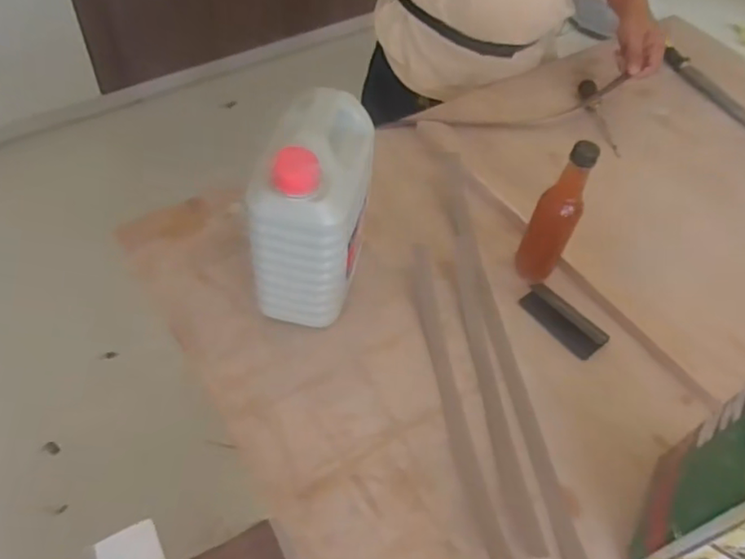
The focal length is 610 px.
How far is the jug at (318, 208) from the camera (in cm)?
69.7
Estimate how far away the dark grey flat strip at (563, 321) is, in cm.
77.6
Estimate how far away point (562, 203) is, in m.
0.722
